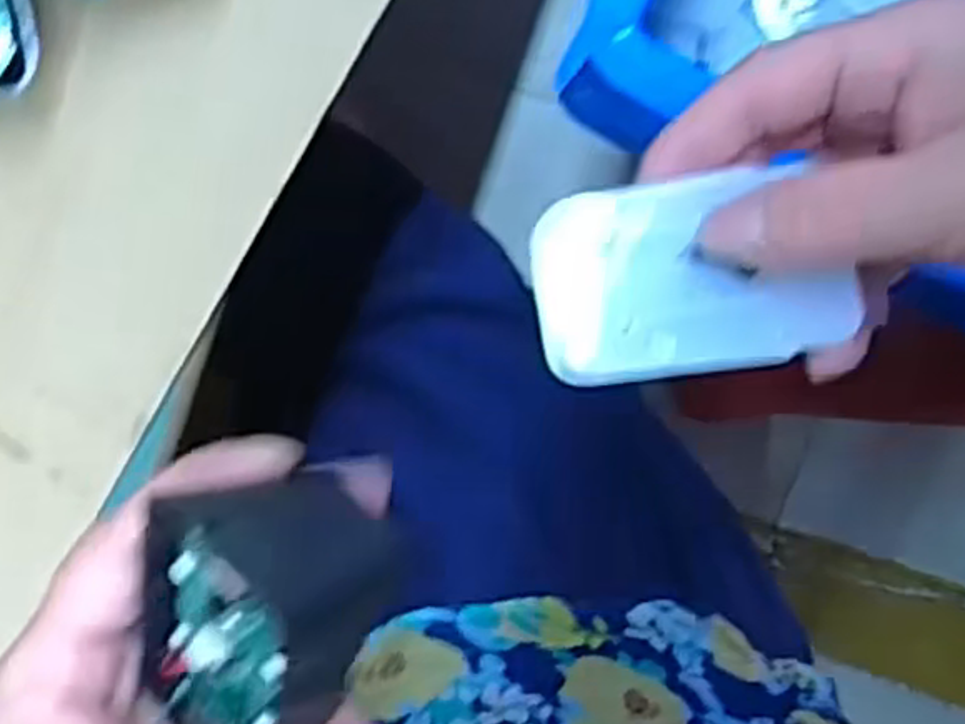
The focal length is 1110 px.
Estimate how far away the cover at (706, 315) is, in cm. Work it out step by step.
Opposite edges: (539, 332), (859, 279)
True size ≈ 7.5 cm
Size in pixels = √((859 − 539)² + (332 − 279)²) = 324 px
Distance from the camera = focal length × true size / size in pixels = 1110 × 7.5 / 324 = 25.7 cm
